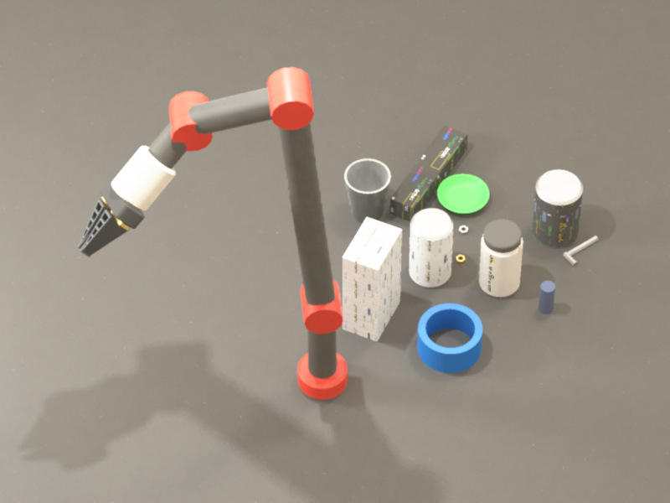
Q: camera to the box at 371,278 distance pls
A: roughly 4.16 metres
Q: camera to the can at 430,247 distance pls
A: roughly 4.26 metres
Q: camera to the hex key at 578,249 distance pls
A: roughly 4.38 metres
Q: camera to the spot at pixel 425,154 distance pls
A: roughly 4.47 metres
